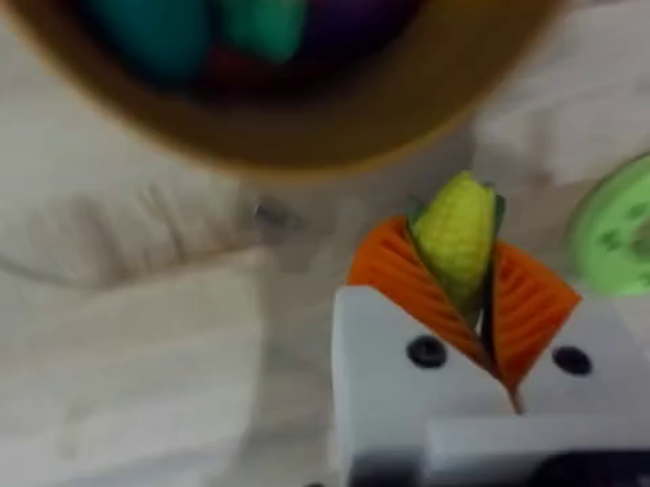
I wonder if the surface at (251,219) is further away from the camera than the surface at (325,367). nope
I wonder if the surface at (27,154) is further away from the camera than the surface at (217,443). nope
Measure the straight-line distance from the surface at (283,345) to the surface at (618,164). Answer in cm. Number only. 22.4
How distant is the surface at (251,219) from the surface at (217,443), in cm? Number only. 16.4
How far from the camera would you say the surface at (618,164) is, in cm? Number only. 28.9
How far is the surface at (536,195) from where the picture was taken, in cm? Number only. 28.7
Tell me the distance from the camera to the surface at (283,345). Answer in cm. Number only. 30.1
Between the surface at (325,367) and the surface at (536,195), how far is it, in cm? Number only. 16.5
